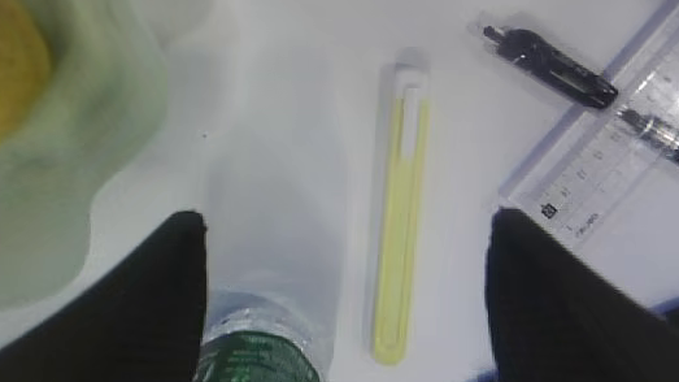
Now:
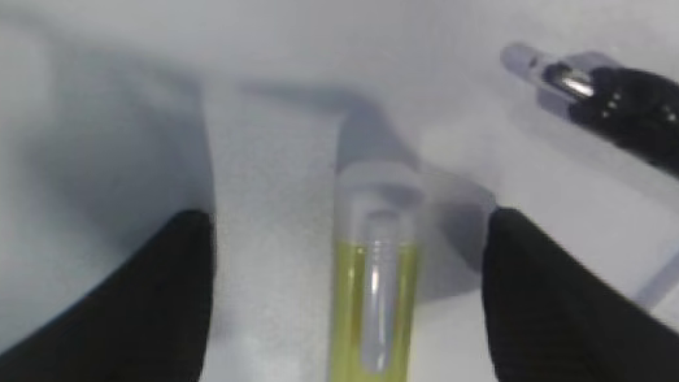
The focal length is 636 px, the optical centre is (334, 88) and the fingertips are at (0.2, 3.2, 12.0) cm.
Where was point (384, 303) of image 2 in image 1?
[412, 124]
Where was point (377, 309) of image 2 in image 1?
[409, 127]
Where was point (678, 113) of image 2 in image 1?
[537, 45]
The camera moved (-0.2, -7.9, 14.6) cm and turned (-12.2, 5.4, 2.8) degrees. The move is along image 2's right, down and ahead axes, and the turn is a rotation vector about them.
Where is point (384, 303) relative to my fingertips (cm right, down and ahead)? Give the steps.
Match in image 1: (412, 124)
Lens distortion: small
Without the rotation = (412, 124) rotated by (12.2, -5.4, -2.8) degrees = (350, -15)
Disparity in y = -15 − 303 = -318 px
Pixels from centre = -15 − 88 = -103 px
Depth = (focal length × move down − pixels from centre × move ahead) ÷ disparity = (636 × (-7.9) − (-103) × 14.6) ÷ (-318) = (-5024.4 − (-1503.8)) ÷ (-318) = -3520.6 ÷ (-318) = 11.1 cm
Right of the camera = (x − centre x) × depth ÷ focal length = (384 − 334) × 11.1 ÷ 636 = 0.9 cm
Down from the camera = (y − centre y) × depth ÷ focal length = (303 − 88) × 11.1 ÷ 636 = 3.8 cm
Offset = (right, down, depth) − fingertips = (0.9, 3.8, 11.1) − (0.2, 3.2, 12.0) = (0.7, 0.6, -0.9) cm
Would the fingertips close on that exact spot? yes
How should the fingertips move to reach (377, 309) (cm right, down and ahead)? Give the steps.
Match in image 1: (409, 127)
Lens distortion: small
Without the rotation = (409, 127) rotated by (12.2, -5.4, -2.8) degrees = (347, -11)
Disparity in y = -11 − 309 = -320 px
Pixels from centre = -11 − 88 = -99 px
Depth = (focal length × move down − pixels from centre × move ahead) ÷ disparity = (636 × (-7.9) − (-99) × 14.6) ÷ (-320) = (-5024.4 − (-1445.4)) ÷ (-320) = -3579 ÷ (-320) = 11.2 cm
Right of the camera = (x − centre x) × depth ÷ focal length = (377 − 334) × 11.2 ÷ 636 = 0.8 cm
Down from the camera = (y − centre y) × depth ÷ focal length = (309 − 88) × 11.2 ÷ 636 = 3.9 cm
Offset = (right, down, depth) − fingertips = (0.8, 3.9, 11.2) − (0.2, 3.2, 12.0) = (0.6, 0.7, -0.8) cm
Would the fingertips close on that exact spot? yes
